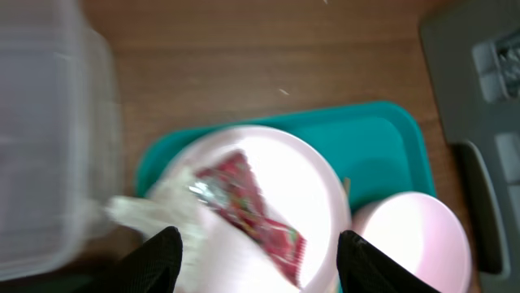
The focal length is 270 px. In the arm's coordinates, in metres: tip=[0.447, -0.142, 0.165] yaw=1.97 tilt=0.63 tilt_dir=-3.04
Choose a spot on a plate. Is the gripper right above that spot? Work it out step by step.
Plate: pixel (298, 183)
Going straight down, the gripper lands at: (223, 205)
Gap right in the picture ≈ 0.077 m
Gap up in the picture ≈ 0.022 m
Picture right, in the arm's axes = (cos(yaw), sin(yaw)) = (cos(1.97), sin(1.97)) = (-0.389, 0.921)
Picture up, in the arm's axes = (-sin(yaw), cos(yaw)) = (-0.921, -0.389)
Move = gap right × picture right + gap up × picture up = 0.077 × (-0.389, 0.921) + 0.022 × (-0.921, -0.389) = (-0.050, 0.062) m
New position = tip + move = (0.447, -0.142) + (-0.050, 0.062) = (0.397, -0.080) m
Distance to move = √((-0.050)² + 0.062²) = 0.080 m
Lined up (within 0.02 m)? 0.080 ≥ 0.02, so no
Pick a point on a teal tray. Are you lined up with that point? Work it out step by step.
Teal tray: pixel (366, 137)
Going straight down, the gripper lands at: (223, 205)
Gap right in the picture ≈ 0.159 m
Gap up in the picture ≈ 0.076 m
Picture right, in the arm's axes = (cos(yaw), sin(yaw)) = (cos(1.97), sin(1.97)) = (-0.389, 0.921)
Picture up, in the arm's axes = (-sin(yaw), cos(yaw)) = (-0.921, -0.389)
Move = gap right × picture right + gap up × picture up = 0.159 × (-0.389, 0.921) + 0.076 × (-0.921, -0.389) = (-0.132, 0.117) m
New position = tip + move = (0.447, -0.142) + (-0.132, 0.117) = (0.315, -0.025) m
Distance to move = √((-0.132)² + 0.117²) = 0.176 m
Lined up (within 0.02 m)? 0.176 ≥ 0.02, so no
